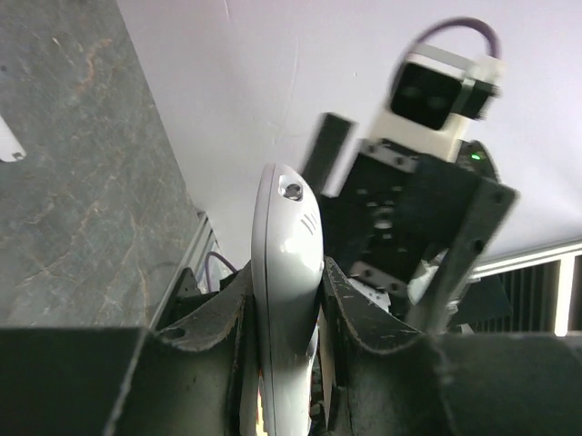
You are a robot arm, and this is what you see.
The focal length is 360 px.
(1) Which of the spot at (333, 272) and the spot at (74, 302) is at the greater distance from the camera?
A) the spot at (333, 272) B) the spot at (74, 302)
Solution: B) the spot at (74, 302)
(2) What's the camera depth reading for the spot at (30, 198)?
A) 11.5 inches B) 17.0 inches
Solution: A) 11.5 inches
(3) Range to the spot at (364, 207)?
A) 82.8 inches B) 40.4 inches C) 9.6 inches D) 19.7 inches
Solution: C) 9.6 inches
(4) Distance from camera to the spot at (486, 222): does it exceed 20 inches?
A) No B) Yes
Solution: A) No
